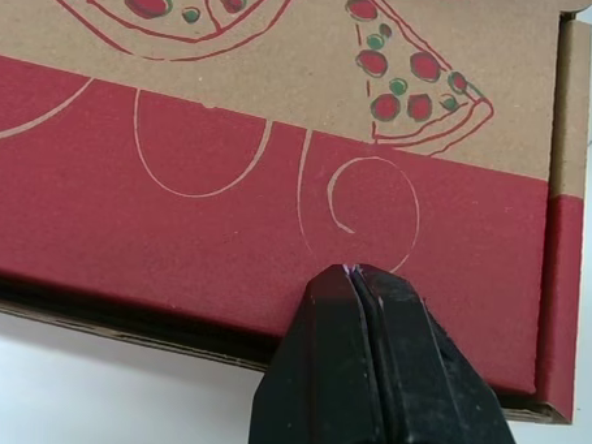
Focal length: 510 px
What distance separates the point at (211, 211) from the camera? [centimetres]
Depth: 10.4 cm.
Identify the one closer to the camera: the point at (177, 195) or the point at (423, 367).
It looks like the point at (423, 367) is nearer.
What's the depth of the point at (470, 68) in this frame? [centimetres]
11.9 cm or so.
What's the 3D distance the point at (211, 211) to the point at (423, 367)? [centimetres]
I'd say 5.5 cm.
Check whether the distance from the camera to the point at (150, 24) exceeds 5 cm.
yes
